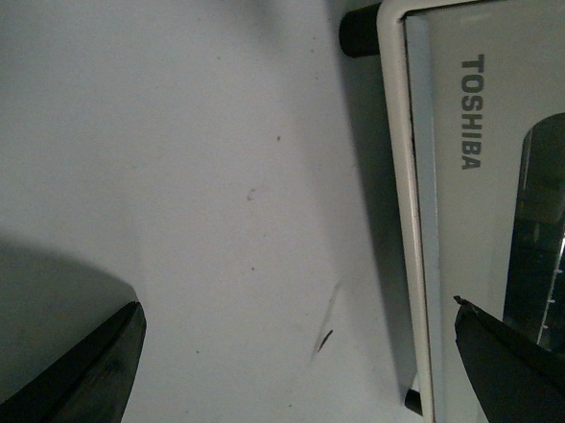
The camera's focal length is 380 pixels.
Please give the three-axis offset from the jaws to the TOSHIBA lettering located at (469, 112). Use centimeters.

6 centimetres to the right, 4 centimetres up and 5 centimetres forward in the hand's frame.

